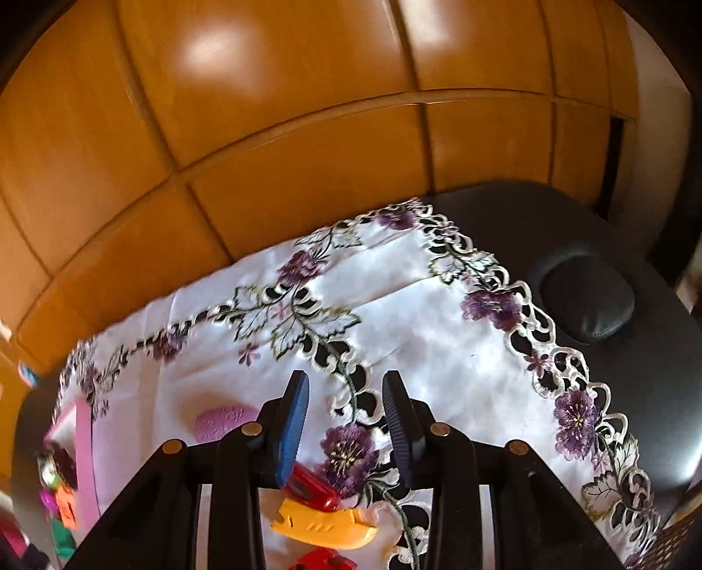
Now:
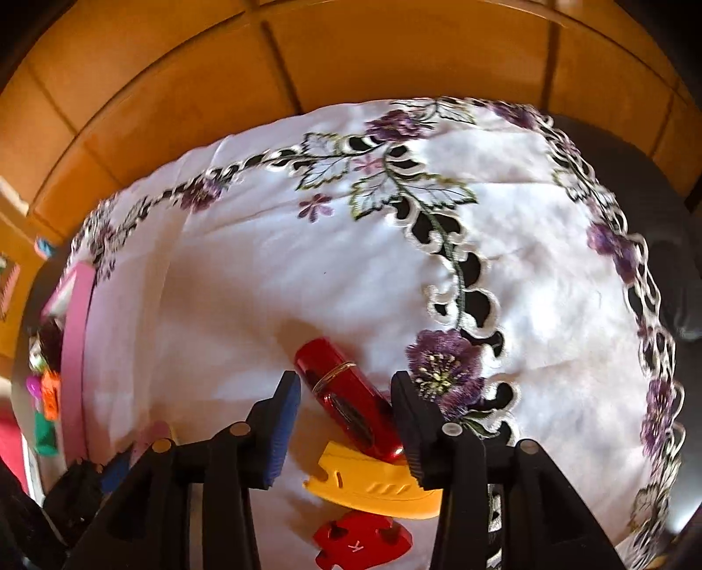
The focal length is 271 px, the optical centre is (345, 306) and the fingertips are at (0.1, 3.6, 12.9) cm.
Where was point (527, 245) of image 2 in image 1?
[403, 342]
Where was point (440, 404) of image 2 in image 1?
[349, 474]
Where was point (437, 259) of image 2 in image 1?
[334, 377]
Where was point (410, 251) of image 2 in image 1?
[315, 375]
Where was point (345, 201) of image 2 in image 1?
[268, 346]
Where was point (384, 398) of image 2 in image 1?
[313, 473]
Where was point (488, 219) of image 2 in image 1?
[370, 332]
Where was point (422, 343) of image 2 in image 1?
[330, 437]
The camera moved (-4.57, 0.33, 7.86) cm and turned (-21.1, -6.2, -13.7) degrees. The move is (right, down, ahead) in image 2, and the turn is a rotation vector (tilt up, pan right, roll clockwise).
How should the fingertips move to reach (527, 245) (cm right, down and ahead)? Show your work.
Match in image 1: (403, 342)
Lens distortion: too large to triangulate
Estimated depth ≈ 15.0 cm
Right of the camera ≈ 12.4 cm
Down from the camera ≈ -4.2 cm
From the fingertips = (right, down, depth) - fingertips = (12.4, -4.2, 15.0) - (0.1, 3.6, 12.9) = (12.3, -7.8, 2.1) cm
Between the fingers? no
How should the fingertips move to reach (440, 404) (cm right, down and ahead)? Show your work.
Match in image 1: (349, 474)
Lens distortion: too large to triangulate
Estimated depth ≈ 12.6 cm
Right of the camera ≈ 4.9 cm
Down from the camera ≈ 5.0 cm
From the fingertips = (right, down, depth) - fingertips = (4.9, 5.0, 12.6) - (0.1, 3.6, 12.9) = (4.8, 1.4, -0.3) cm
Between the fingers? maybe
